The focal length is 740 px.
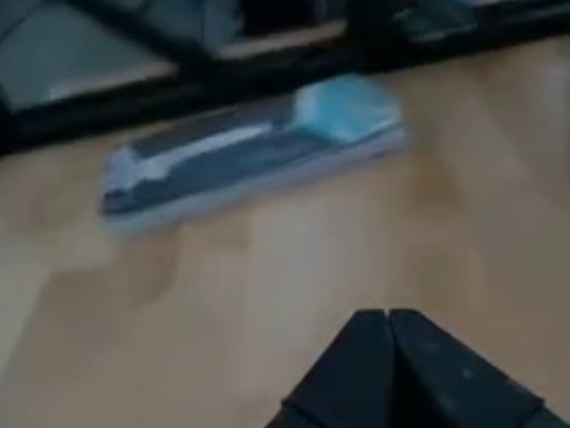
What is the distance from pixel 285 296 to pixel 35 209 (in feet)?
0.849

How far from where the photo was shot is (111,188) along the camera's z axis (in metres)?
0.536

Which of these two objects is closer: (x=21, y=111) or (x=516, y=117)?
(x=516, y=117)

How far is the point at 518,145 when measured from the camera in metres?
0.473

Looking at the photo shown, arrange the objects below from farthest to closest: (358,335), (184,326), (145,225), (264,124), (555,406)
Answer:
(264,124) → (145,225) → (184,326) → (555,406) → (358,335)

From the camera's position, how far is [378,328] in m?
0.097

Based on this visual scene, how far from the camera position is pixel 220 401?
0.334 metres

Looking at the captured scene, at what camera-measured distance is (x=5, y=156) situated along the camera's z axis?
0.681 m

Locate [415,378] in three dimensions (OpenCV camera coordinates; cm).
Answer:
(1.5, 1.8, 8.2)

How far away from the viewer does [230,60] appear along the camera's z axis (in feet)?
2.188

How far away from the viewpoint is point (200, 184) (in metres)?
0.511

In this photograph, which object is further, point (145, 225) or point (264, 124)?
point (264, 124)

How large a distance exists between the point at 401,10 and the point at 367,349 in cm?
60.6

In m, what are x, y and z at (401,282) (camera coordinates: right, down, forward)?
(0.060, 0.035, 0.378)

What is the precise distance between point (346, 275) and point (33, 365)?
0.171m

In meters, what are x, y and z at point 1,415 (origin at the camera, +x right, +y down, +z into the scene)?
(-0.137, 0.098, 0.365)

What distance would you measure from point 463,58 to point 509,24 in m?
0.049

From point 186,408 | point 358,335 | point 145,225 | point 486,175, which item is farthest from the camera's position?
point 145,225

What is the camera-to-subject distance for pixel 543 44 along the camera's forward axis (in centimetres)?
61.5

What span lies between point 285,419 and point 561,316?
28.6 cm

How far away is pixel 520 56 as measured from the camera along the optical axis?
602 millimetres

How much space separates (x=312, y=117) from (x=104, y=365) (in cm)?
25.9

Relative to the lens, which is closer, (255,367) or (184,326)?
(255,367)
